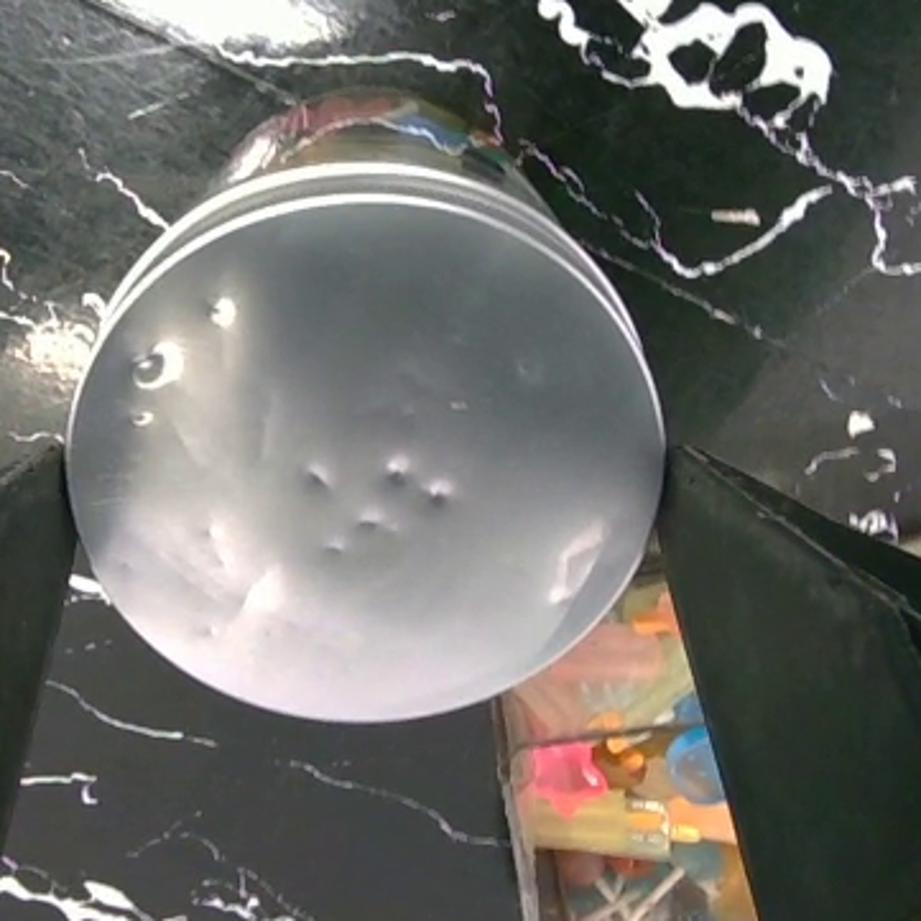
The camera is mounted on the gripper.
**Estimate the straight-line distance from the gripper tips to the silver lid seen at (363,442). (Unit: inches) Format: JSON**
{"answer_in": 0.6}

